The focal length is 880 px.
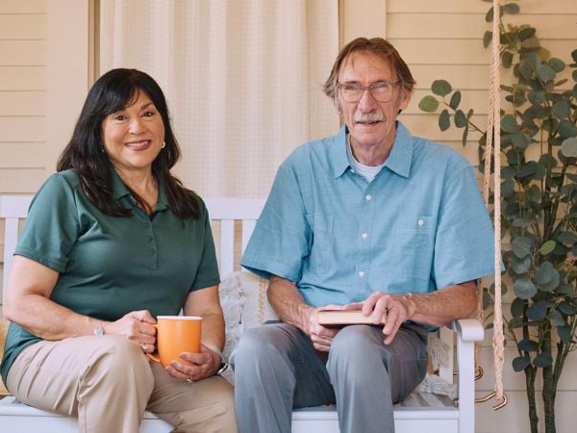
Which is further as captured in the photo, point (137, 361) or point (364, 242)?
point (364, 242)

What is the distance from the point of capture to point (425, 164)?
7.65 feet

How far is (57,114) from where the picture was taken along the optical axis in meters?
3.02

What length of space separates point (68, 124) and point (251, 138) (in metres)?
0.64

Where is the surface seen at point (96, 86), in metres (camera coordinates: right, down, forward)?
(-0.48, -0.33, 2.20)

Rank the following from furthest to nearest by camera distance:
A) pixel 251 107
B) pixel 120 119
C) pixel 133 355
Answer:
pixel 251 107, pixel 120 119, pixel 133 355

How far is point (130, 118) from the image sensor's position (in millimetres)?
2187

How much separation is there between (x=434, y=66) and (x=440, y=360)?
126cm

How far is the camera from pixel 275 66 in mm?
2946

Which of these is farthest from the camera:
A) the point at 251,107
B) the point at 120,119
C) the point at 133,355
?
the point at 251,107

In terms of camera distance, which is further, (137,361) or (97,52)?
(97,52)

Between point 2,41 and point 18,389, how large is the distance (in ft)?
4.98

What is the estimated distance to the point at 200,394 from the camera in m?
2.01

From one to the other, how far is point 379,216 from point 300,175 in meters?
0.25

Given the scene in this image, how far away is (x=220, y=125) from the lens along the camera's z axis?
290 cm

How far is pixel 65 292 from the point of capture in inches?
81.7

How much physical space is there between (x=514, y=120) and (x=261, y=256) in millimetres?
1130

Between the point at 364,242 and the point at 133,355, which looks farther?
the point at 364,242

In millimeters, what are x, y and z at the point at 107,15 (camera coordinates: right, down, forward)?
(-600, -664, 2902)

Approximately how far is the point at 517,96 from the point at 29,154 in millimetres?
1707

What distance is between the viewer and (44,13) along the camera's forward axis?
3.06 meters

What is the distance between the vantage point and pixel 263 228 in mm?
2380

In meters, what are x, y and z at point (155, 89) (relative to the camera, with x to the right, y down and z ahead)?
(-0.34, -0.33, 2.25)
